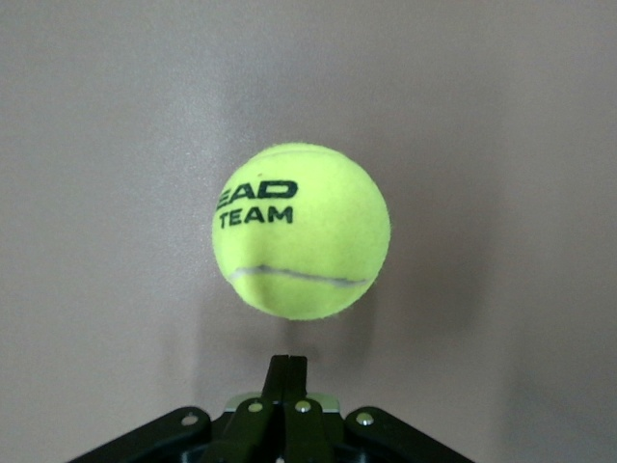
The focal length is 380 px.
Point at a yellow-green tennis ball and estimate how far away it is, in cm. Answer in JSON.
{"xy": [301, 222], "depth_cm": 11.3}
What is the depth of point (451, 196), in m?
0.17
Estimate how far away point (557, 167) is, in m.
0.18
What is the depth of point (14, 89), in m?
0.16
